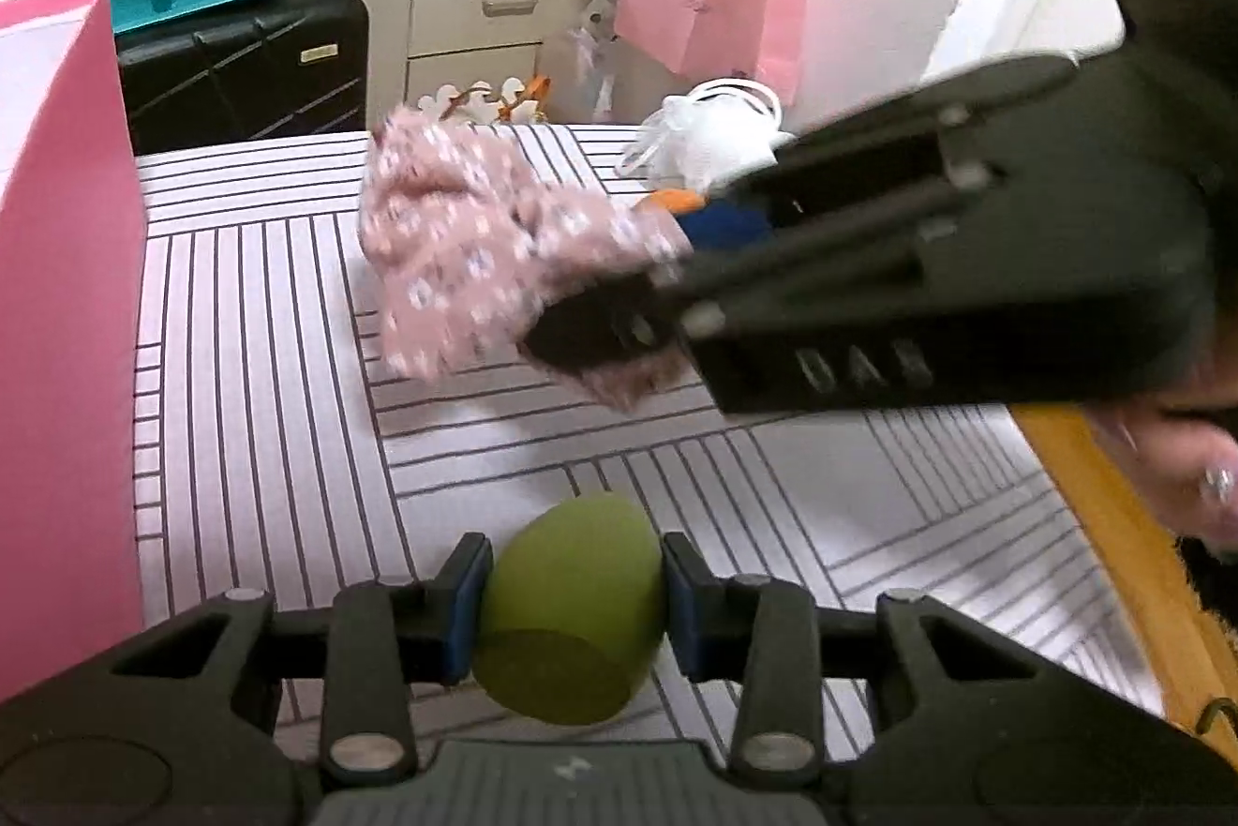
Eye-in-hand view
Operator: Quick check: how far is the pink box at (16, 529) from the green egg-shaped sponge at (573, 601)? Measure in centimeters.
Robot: 10 centimeters
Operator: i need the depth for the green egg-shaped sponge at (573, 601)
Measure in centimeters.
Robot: 12 centimeters
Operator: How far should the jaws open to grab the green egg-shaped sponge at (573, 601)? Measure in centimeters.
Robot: 4 centimeters
